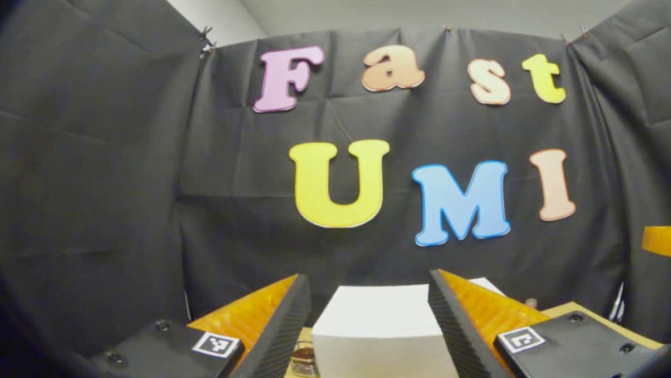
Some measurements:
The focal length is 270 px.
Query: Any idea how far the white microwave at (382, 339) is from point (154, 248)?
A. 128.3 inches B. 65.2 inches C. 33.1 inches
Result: C
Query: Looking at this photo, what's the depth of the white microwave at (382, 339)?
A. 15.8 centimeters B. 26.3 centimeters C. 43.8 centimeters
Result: C
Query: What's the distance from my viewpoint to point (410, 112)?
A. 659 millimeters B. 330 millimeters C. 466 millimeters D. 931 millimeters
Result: D
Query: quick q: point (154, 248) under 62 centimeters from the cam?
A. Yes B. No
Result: B
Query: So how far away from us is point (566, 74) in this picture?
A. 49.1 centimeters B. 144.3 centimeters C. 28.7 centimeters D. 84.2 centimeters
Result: D
